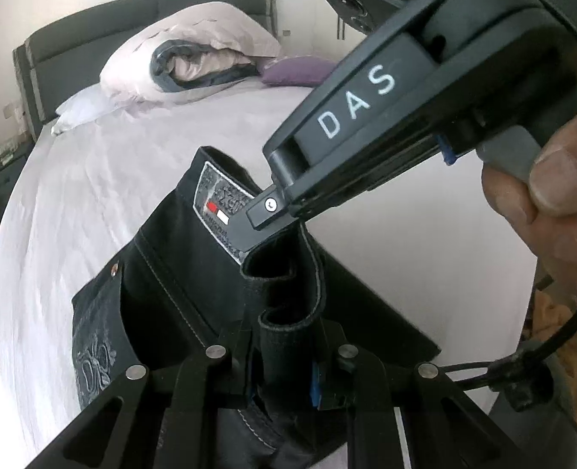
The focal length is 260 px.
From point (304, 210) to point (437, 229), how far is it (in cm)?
32.4

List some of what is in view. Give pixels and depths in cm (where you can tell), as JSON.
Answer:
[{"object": "black pants", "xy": [169, 299]}, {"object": "purple cushion", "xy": [298, 73], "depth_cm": 91.2}, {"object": "white bed sheet", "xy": [110, 180], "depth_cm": 46.5}]

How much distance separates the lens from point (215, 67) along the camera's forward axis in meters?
0.81

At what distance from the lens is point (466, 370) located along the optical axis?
0.20 metres

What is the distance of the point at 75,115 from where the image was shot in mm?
946

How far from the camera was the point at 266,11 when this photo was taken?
59.72 inches

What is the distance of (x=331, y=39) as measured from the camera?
2087 mm

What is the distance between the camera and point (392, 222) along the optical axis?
13.46 inches

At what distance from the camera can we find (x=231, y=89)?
913 mm

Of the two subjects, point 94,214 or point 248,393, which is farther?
point 94,214

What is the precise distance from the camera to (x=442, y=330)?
22.7 centimetres

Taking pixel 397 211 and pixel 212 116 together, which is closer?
pixel 397 211

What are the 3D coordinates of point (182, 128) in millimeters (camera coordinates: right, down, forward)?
(-297, -299, 654)

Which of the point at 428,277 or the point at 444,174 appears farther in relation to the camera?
the point at 444,174

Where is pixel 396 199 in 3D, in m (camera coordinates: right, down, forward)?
(0.167, -0.054, 0.380)

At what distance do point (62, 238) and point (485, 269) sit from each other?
0.65 m

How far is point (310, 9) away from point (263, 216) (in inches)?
105.84

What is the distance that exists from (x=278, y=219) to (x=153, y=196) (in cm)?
39.7
